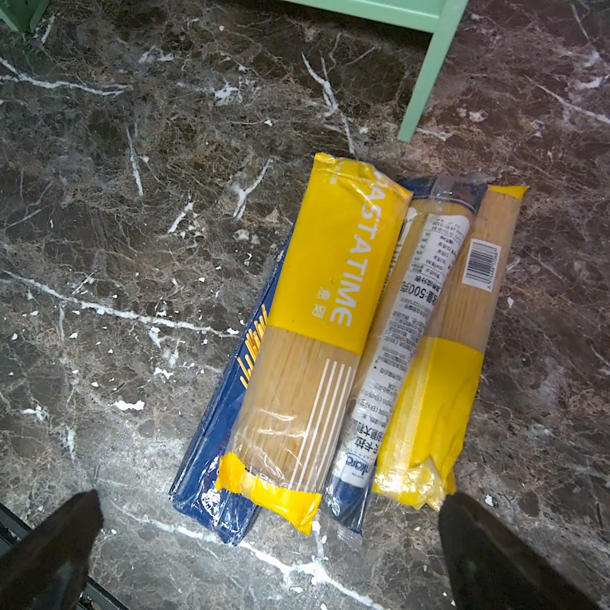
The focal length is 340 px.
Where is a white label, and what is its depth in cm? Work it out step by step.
Pixel: (443, 234)
Edge pixels: (345, 482), (450, 215)
Size in the image = sqrt((450 - 345)^2 + (482 - 215)^2) = 287 px
True size ≈ 20.7 cm
Distance from the camera = focal length * true size / size in the image = 340 * 20.7 / 287 = 24.5 cm
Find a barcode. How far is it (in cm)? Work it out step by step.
Pixel: (483, 252)
Edge pixels: (476, 287), (487, 242)
Size in the image = sqrt((487 - 476)^2 + (287 - 242)^2) = 46 px
True size ≈ 3.7 cm
Distance from the camera = focal length * true size / size in the image = 340 * 3.7 / 46 = 27.3 cm
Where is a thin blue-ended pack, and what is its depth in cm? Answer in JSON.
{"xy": [222, 511], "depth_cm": 27.5}
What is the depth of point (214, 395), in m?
0.302
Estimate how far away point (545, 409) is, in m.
0.286
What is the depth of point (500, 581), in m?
0.064
